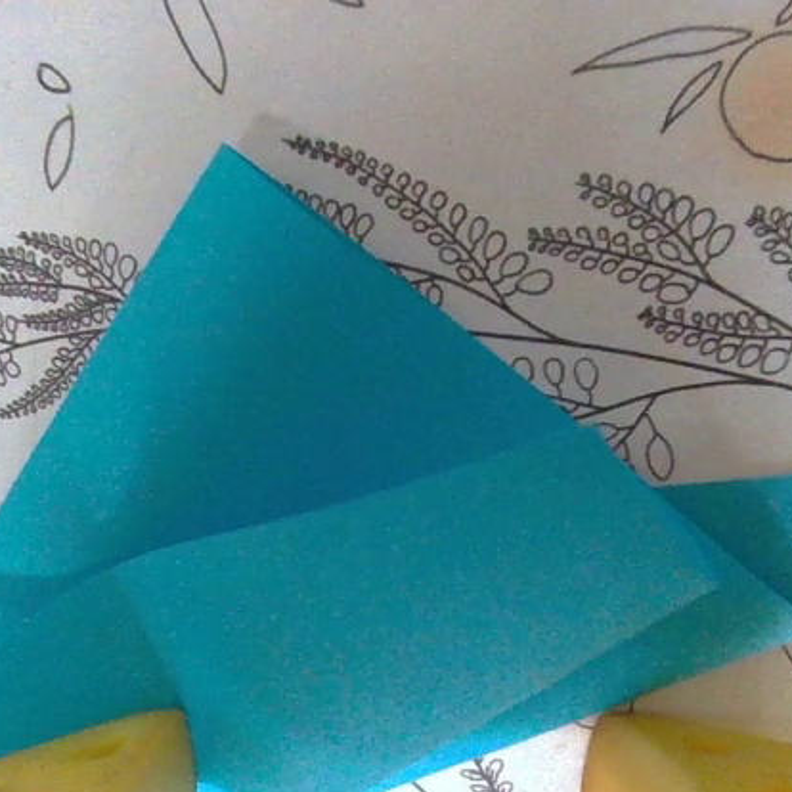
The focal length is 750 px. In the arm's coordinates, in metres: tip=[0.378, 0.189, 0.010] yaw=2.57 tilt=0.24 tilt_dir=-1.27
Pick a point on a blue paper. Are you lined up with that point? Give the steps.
Blue paper: at (299, 521)
Spot straight below the gripper: (405, 743)
Offset right in the image ~ -0.011 m
Offset up in the image ~ 0.031 m
Image right, in the arm's axes = (cos(yaw), sin(yaw)) = (cos(2.57), sin(2.57)) = (-0.841, 0.541)
Image up, in the arm's axes = (-sin(yaw), cos(yaw)) = (-0.541, -0.841)
Move = offset right * image right + offset up * image up = -0.011 * (-0.841, 0.541) + 0.031 * (-0.541, -0.841) = (-0.008, -0.032) m
New position = tip + move = (0.378, 0.189) + (-0.008, -0.032) = (0.370, 0.157) m
Length of the move = sqrt((-0.008)**2 + (-0.032)**2) = 0.033 m
Lined up (within 0.02 m)? 0.033 >= 0.02, so no
